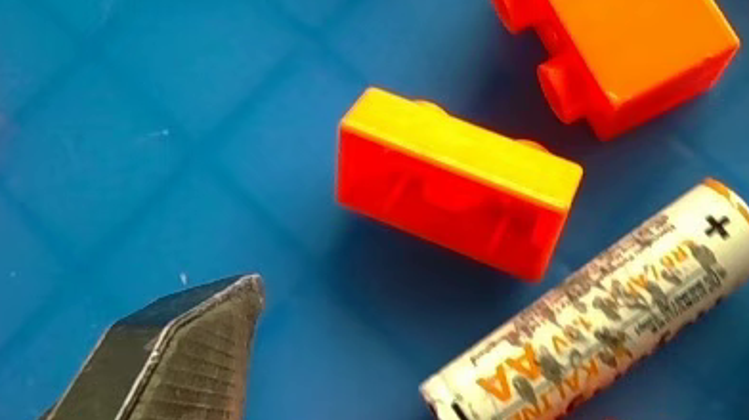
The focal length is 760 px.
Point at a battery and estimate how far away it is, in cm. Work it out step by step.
Pixel: (599, 321)
Edges: (567, 279), (630, 366)
Size in pixels = √((630 − 567)² + (366 − 279)²) = 107 px
True size ≈ 1.4 cm
Distance from the camera = focal length × true size ÷ size in pixels = 760 × 1.4 ÷ 107 = 9.9 cm
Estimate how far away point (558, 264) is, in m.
0.12
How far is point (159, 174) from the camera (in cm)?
12.4
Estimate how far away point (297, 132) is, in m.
0.12
